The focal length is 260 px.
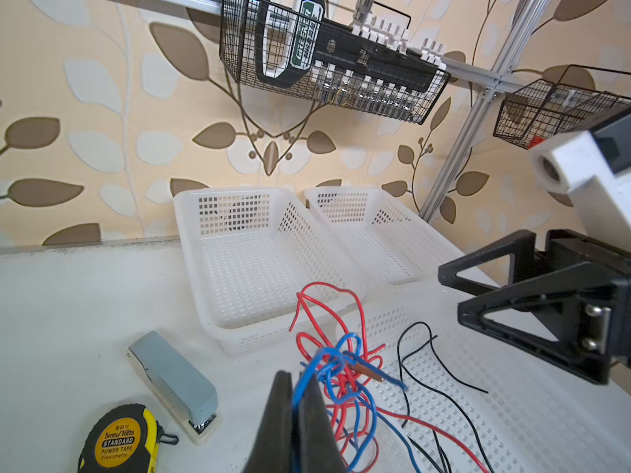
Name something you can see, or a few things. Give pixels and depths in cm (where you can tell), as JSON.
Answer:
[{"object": "grey stapler", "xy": [176, 381], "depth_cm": 29.8}, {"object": "yellow tape measure", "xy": [122, 442], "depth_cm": 26.3}, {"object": "blue cable", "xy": [323, 356]}]

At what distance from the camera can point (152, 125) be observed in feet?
1.51

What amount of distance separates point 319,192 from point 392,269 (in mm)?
255

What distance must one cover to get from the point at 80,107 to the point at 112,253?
24.6 centimetres

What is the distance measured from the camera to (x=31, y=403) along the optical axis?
0.29m

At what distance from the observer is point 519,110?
673 mm

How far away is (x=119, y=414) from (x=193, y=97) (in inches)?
18.13

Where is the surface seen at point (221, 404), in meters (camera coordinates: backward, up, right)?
(-0.346, -0.210, -0.128)

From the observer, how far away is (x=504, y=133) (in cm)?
67.3

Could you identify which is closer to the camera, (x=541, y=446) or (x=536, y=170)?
(x=536, y=170)

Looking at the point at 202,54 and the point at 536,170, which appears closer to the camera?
the point at 536,170

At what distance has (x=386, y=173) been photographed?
0.79 m

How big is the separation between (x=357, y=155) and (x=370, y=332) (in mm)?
445

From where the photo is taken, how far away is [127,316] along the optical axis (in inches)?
15.92

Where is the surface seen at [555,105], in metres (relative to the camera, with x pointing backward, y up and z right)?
(-0.617, 0.268, 0.517)

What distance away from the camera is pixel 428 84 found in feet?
1.54

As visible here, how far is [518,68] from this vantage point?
718 millimetres

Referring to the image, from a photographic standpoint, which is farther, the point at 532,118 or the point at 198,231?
the point at 532,118
